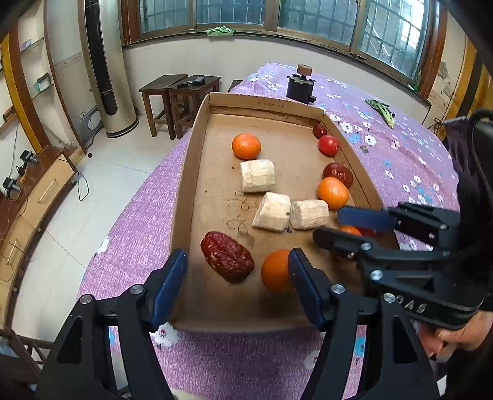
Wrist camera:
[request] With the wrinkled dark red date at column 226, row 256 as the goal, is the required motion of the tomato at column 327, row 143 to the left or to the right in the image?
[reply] Left
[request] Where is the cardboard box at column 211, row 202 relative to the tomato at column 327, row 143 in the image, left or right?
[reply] Left
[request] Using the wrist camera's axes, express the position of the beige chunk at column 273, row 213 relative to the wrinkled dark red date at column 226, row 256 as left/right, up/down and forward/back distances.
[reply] 3.5 cm to the right, then 2.9 cm up, then 1.9 cm forward
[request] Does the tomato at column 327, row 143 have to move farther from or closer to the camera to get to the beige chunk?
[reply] Closer
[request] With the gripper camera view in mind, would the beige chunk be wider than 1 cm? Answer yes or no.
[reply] Yes
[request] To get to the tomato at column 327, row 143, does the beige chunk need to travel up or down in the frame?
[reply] Up
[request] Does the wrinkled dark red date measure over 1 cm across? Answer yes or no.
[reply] Yes
